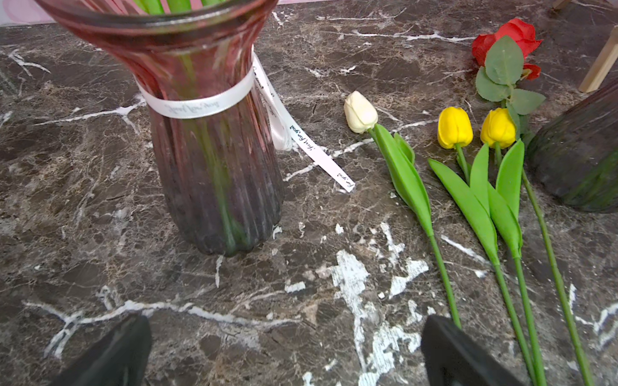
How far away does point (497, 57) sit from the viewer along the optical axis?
0.377 metres

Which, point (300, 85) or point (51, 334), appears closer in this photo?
point (51, 334)

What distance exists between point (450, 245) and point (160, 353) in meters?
0.272

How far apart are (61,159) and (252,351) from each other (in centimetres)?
27.6

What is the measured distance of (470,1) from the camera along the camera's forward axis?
0.522 meters

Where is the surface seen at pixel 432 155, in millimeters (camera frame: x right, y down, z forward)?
(143, -43, 349)

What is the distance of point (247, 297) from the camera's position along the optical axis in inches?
9.98

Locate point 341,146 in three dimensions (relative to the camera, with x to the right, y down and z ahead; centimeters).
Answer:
(3.6, -5.3, 34.1)

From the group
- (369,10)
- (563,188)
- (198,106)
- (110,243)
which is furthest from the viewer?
(369,10)

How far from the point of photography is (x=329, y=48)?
42.3cm

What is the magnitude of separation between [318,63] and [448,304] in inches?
12.51

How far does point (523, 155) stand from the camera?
0.327 metres

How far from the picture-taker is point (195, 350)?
23.1 centimetres

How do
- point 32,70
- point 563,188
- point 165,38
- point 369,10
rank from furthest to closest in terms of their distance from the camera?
point 369,10
point 32,70
point 563,188
point 165,38

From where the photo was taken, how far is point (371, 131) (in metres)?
0.334

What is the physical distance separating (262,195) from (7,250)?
0.814 feet

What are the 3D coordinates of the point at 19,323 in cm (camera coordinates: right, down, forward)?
(-23.5, 9.9, 22.2)

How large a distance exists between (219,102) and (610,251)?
39.5 cm

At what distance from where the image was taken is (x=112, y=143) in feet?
1.007

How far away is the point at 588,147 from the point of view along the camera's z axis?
0.294 meters

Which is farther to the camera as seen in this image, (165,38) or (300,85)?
(300,85)

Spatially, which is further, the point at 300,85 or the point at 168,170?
the point at 300,85

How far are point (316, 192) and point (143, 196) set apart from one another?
0.587 ft
